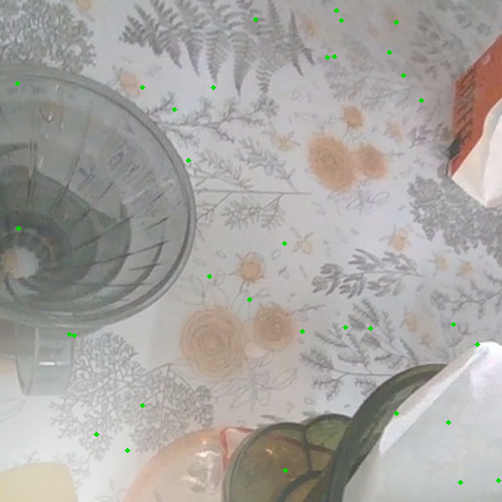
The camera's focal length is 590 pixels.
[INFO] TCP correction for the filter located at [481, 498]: right: 2.1 in; down: 3.4 in
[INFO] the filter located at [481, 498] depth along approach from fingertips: 3.0 in
